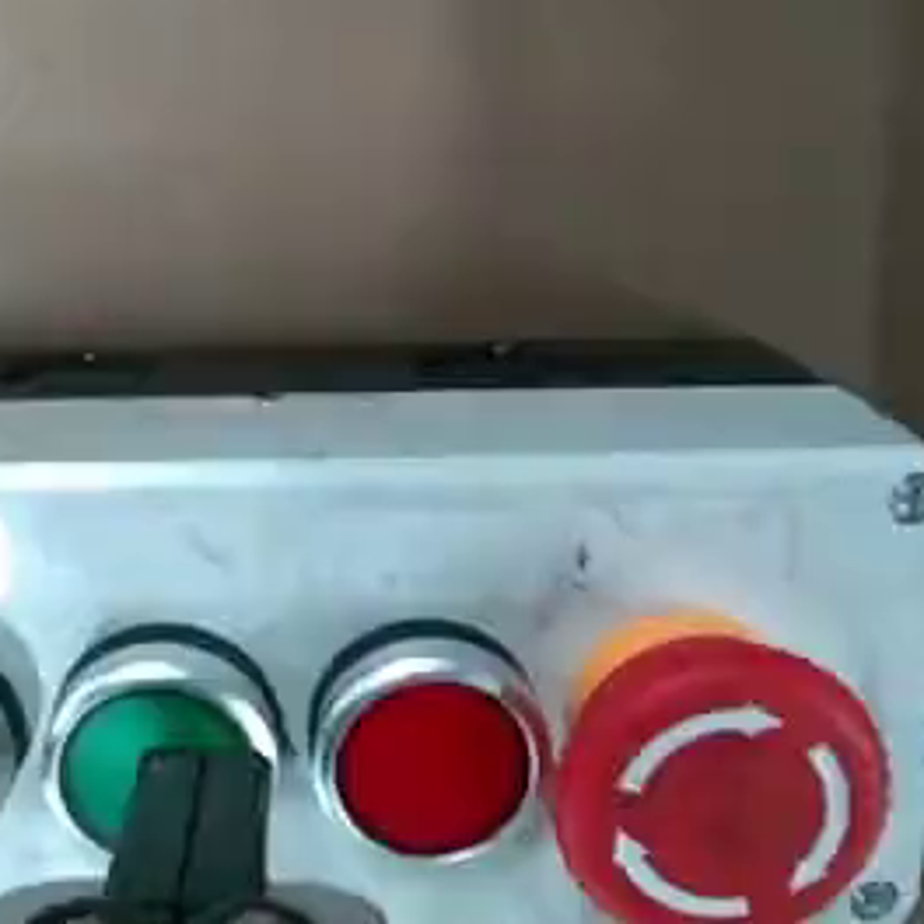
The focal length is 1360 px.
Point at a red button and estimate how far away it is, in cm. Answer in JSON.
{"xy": [722, 775], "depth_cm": 15.4}
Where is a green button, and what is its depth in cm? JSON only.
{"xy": [148, 722], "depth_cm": 16.4}
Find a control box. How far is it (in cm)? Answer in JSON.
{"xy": [575, 628], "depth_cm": 17.1}
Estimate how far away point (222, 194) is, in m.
0.225
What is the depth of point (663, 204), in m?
0.225
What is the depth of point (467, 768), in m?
0.165
